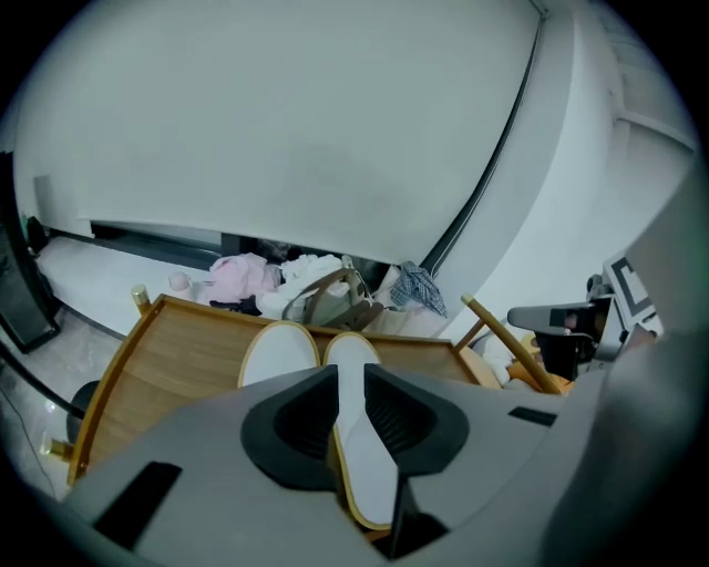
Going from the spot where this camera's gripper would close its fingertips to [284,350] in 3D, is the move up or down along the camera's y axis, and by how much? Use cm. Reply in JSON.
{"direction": "down", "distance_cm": 3.7}

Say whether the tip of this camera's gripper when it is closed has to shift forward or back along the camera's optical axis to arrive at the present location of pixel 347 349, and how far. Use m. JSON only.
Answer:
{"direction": "forward", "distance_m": 0.155}

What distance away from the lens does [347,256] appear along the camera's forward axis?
2.142 ft

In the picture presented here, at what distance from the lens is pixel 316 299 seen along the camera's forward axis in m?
0.515

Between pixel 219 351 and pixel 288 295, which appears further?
pixel 288 295

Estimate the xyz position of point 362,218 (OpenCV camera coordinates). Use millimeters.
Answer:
(44, -250, 596)

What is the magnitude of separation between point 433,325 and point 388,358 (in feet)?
1.286

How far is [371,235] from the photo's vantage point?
2.152 feet

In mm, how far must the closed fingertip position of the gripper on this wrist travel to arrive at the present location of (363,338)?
194

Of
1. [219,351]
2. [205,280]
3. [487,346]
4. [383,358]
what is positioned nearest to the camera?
[219,351]

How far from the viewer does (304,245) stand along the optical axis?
2.008 feet

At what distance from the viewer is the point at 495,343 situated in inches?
30.73

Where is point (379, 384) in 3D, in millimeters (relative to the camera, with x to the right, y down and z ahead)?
(17, 60, 91)

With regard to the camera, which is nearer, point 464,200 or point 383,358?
point 383,358

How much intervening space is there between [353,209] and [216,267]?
532 mm

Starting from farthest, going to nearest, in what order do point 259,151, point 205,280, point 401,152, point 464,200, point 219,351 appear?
1. point 464,200
2. point 205,280
3. point 401,152
4. point 259,151
5. point 219,351

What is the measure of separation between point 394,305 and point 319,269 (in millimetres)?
368

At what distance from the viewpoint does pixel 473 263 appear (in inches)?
23.97

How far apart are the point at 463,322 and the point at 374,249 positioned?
0.540m

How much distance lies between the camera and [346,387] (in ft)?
0.715

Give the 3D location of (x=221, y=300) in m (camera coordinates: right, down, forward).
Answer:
(-0.443, 0.052, 0.486)

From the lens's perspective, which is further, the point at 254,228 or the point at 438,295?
the point at 438,295

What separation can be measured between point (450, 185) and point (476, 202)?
16.1 cm

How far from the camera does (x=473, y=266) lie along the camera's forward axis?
0.607m

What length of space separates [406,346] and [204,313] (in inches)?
15.13

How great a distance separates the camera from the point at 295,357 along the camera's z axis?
214 mm

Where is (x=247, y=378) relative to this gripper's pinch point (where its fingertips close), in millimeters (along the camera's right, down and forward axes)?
(-134, 60, 60)
